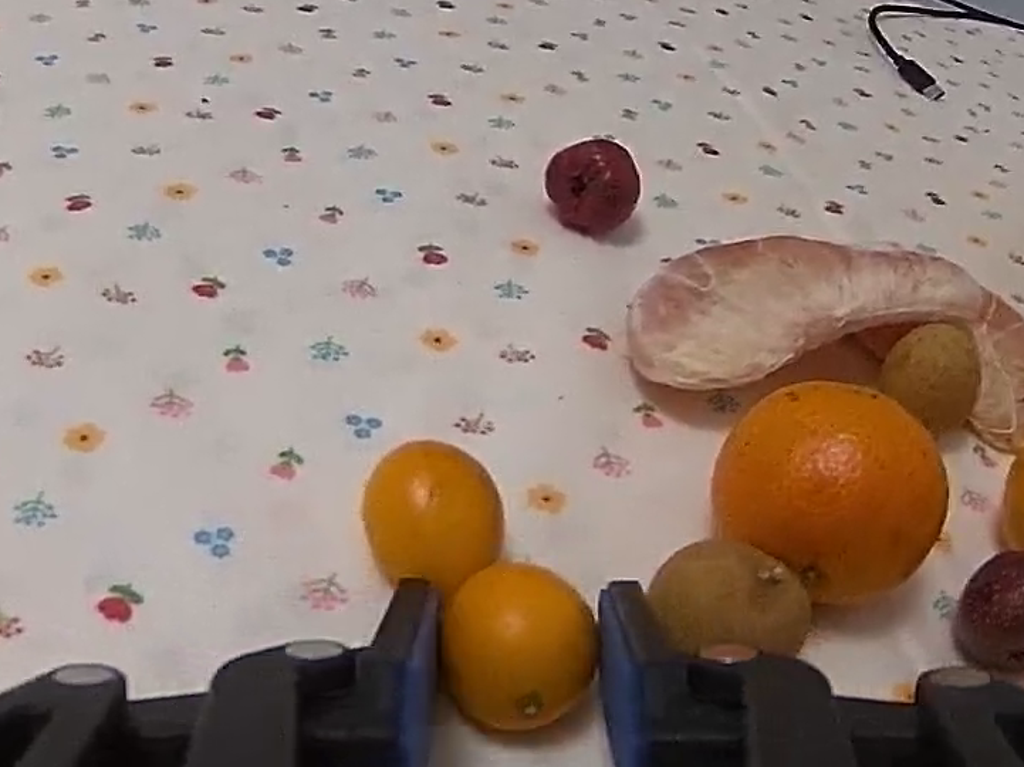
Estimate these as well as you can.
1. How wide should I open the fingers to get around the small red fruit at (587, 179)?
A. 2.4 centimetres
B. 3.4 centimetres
A
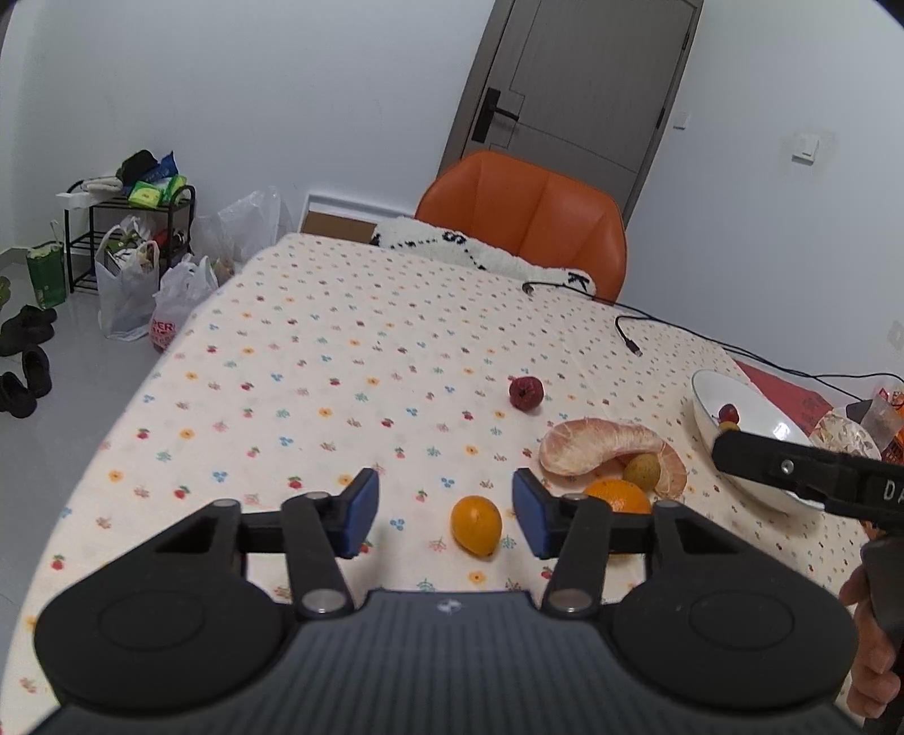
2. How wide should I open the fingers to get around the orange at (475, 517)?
2.3 centimetres
